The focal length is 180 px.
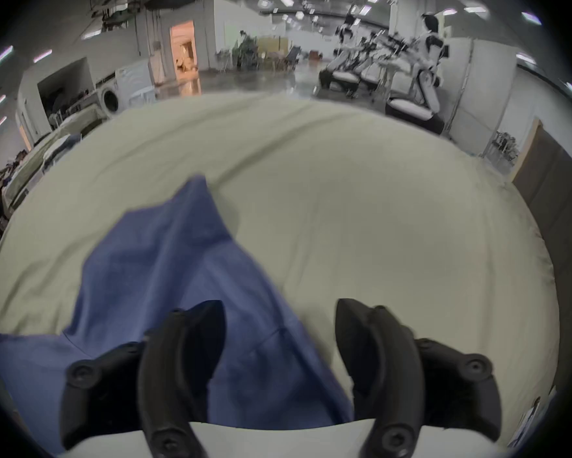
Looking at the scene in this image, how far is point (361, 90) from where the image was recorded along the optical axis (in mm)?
3052

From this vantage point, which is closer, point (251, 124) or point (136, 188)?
point (136, 188)

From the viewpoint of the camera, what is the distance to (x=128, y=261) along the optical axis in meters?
0.129

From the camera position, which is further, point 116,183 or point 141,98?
point 141,98

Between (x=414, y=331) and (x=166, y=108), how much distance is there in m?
0.781

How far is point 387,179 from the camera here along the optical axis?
0.233 meters

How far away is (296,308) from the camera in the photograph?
12.4 cm

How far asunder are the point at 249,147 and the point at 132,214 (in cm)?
18.7

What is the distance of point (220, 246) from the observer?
0.482 feet

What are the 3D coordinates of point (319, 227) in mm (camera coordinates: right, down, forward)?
(31, -1, 171)

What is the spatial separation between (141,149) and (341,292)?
407mm

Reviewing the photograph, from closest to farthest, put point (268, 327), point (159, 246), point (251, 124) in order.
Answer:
1. point (268, 327)
2. point (159, 246)
3. point (251, 124)

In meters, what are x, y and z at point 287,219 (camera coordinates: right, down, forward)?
(0.001, -0.009, 0.175)

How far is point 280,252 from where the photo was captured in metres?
0.152

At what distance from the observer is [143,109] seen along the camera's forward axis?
0.517 m

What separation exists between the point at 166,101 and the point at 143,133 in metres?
0.408

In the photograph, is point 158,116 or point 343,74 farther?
point 343,74

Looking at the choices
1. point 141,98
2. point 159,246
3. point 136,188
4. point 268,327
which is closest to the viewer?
point 268,327

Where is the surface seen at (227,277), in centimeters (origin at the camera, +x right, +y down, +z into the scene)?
(-4.4, 3.7, 13.4)

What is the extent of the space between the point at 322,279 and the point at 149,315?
0.135 m

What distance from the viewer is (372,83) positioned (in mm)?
3005

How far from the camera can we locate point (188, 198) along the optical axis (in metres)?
0.162

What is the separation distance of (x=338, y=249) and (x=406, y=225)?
94 millimetres
